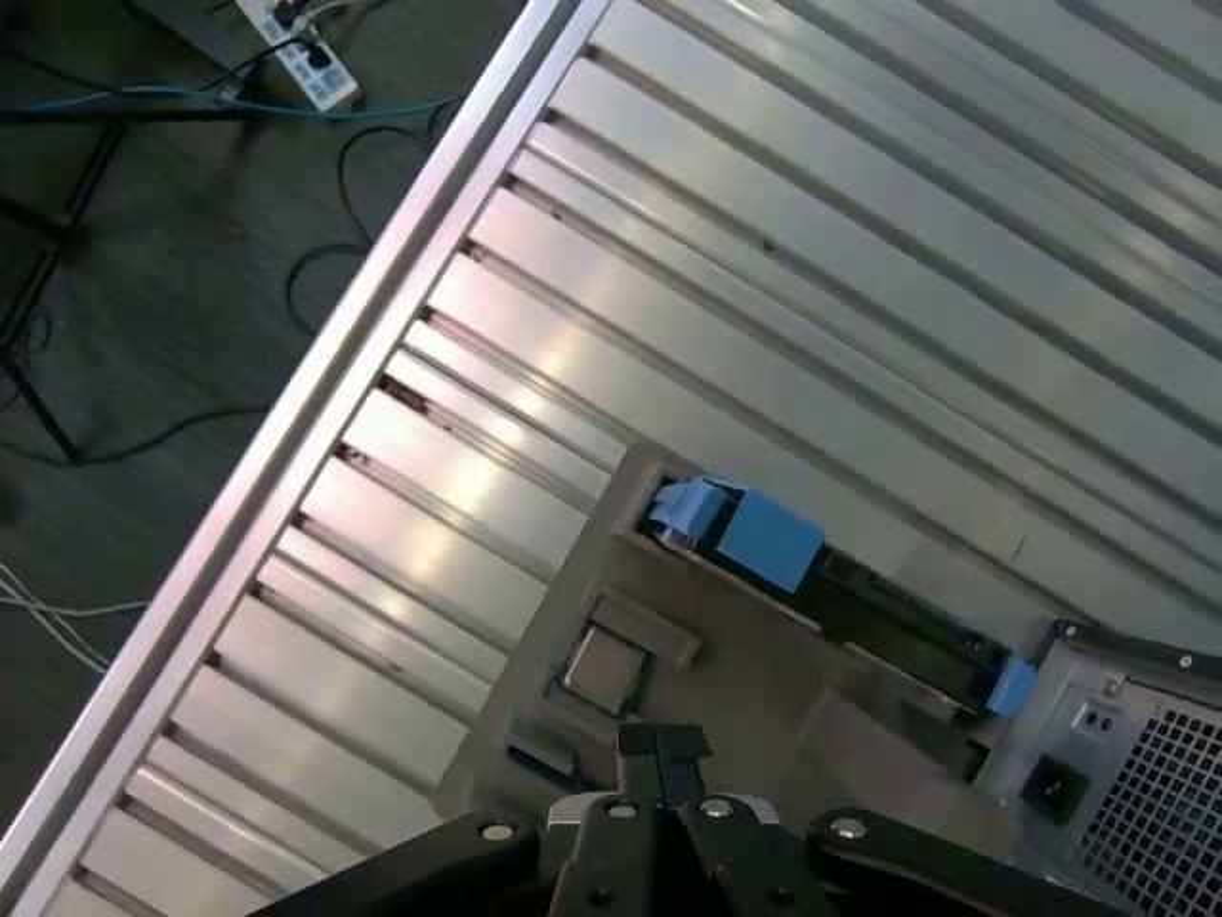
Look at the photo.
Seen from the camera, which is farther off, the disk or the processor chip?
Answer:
The processor chip is further away.
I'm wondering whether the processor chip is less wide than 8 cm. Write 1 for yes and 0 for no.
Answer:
1
